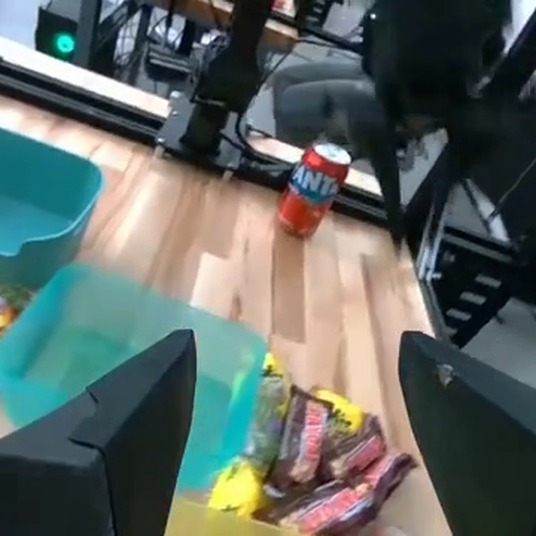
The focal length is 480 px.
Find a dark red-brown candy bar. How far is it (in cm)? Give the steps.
Position in the image: (310, 410)
Edges: (283, 437), (320, 446)
Apparent span = √((320 − 283)² + (446 − 437)²) = 38 px
True span ≈ 3.1 cm
Distance = focal length × true span ÷ apparent span = 480 × 3.1 ÷ 38 = 39.2 cm
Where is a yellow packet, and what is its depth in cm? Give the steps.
Position in the image: (237, 498)
Edges: (215, 480), (263, 493)
Apparent span = √((263 − 215)² + (493 − 480)²) = 50 px
True span ≈ 3.7 cm
Distance = focal length × true span ÷ apparent span = 480 × 3.7 ÷ 50 = 35.5 cm
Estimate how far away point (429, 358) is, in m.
0.090
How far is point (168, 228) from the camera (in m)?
0.596
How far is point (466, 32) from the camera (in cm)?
24.5
